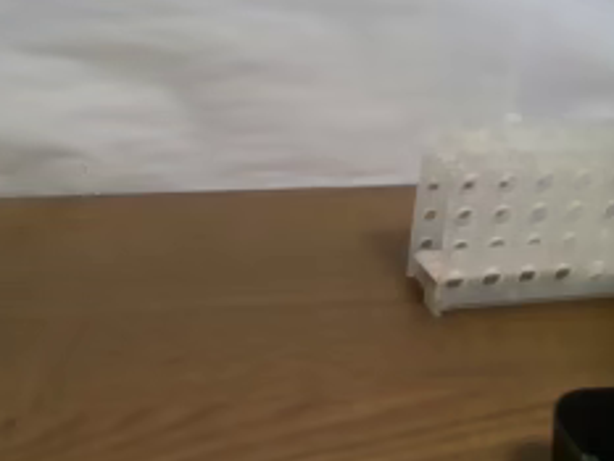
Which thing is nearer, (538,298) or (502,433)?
(502,433)

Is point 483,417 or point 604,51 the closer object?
point 483,417

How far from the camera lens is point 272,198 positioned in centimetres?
63.2

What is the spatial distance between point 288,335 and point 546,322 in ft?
0.493

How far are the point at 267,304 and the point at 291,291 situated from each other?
21 mm

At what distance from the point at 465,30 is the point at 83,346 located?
355mm

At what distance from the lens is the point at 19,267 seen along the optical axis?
51.8cm

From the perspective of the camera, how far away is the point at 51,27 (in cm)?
57.1

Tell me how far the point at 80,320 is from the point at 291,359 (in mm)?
121

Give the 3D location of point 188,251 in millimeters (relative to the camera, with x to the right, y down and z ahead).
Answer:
(-78, 14, 551)

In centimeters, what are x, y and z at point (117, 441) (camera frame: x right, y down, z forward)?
(-8.6, 9.6, 37.7)

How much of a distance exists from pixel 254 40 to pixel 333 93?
70 mm

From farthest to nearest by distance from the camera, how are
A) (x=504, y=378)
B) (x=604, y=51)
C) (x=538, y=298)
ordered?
(x=604, y=51) > (x=538, y=298) > (x=504, y=378)

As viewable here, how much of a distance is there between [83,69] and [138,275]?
6.37 inches

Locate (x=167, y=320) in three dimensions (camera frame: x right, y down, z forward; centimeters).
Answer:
(-7.9, 5.1, 47.3)

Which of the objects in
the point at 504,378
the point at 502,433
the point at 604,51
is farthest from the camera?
the point at 604,51

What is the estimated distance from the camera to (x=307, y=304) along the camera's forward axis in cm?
49.9

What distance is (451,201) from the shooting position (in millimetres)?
471

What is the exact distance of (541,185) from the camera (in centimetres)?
47.7

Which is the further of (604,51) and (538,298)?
(604,51)

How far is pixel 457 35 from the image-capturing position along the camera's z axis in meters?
0.625

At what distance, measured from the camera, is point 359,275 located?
0.533 meters

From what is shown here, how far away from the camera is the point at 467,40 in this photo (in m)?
0.629
